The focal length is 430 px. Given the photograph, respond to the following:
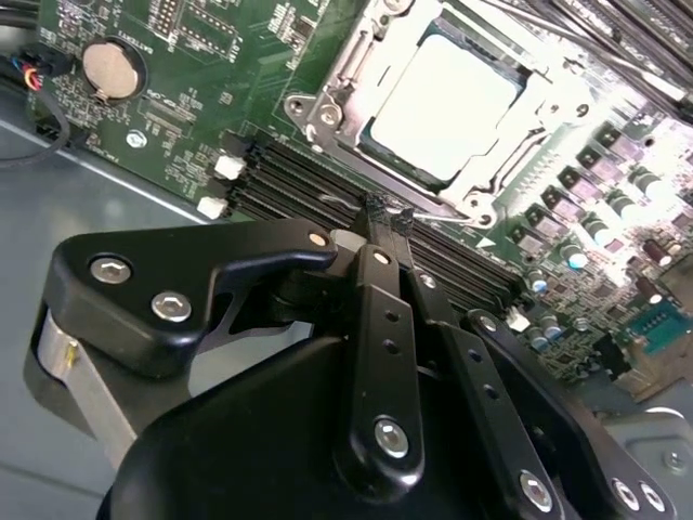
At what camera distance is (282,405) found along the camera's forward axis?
0.068 meters

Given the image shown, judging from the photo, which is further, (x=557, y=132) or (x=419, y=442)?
(x=557, y=132)

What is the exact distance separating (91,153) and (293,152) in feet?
0.289

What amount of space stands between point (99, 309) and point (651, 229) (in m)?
0.214

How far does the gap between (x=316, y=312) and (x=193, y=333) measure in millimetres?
45

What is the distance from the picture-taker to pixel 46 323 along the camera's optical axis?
74mm

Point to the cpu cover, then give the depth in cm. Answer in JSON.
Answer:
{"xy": [344, 67], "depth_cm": 15.4}

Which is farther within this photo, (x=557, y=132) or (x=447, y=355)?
(x=557, y=132)

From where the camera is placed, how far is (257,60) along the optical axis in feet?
0.522

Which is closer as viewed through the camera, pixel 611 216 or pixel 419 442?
pixel 419 442

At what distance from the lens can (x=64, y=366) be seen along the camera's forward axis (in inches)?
2.94

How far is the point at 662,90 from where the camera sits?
0.155 m

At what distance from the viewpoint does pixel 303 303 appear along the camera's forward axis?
0.361ft

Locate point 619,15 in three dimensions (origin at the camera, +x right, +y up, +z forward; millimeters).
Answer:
(93, 82, 143)

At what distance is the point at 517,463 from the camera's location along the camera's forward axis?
0.068 m

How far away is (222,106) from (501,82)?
106 mm

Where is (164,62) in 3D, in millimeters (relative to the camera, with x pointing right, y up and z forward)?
(-68, 74, 161)

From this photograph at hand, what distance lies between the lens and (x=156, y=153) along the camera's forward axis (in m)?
0.182
